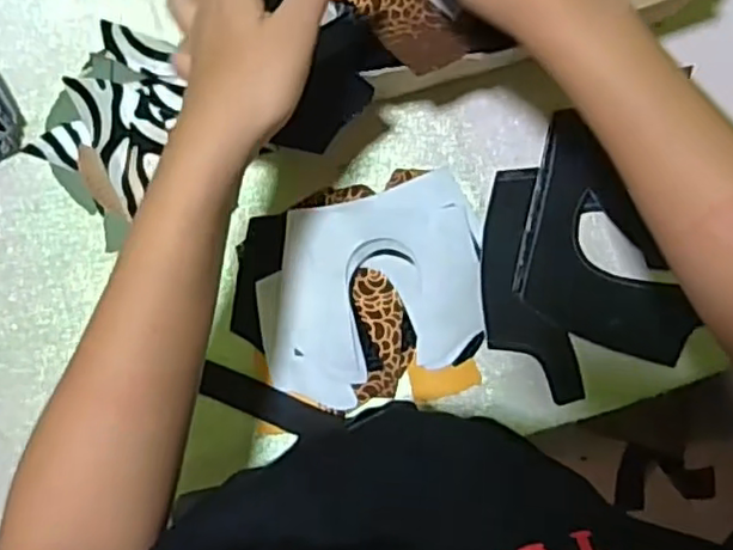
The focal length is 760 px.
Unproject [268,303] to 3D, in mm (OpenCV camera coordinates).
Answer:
(-71, 21, 550)

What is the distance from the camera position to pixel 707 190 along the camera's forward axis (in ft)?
1.108

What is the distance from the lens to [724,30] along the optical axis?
0.574 m

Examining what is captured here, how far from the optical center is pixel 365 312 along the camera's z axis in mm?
556

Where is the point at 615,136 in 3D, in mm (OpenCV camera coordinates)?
(116, -64, 352)

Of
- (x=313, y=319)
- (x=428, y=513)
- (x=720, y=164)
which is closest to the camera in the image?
(x=428, y=513)

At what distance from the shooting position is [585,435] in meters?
1.331

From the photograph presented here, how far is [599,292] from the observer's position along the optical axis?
22.04 inches

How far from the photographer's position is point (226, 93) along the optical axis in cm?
34.3

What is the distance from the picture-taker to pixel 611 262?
1.844 feet

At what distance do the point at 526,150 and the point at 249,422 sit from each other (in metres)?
0.286

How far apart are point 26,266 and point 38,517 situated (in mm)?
275

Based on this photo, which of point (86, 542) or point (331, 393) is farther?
point (331, 393)

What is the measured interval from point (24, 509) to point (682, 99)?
34.0 cm

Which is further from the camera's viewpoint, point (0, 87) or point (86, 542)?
point (0, 87)

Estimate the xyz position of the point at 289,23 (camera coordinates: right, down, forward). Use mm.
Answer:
(-34, -113, 345)

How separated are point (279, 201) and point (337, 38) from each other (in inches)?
5.08

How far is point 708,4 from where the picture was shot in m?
0.573

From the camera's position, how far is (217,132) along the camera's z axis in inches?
13.33

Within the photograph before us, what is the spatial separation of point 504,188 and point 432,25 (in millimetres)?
136

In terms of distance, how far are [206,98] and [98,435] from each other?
0.519 feet

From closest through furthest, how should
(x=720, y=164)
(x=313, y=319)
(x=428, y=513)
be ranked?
(x=428, y=513) → (x=720, y=164) → (x=313, y=319)

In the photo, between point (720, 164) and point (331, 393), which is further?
point (331, 393)
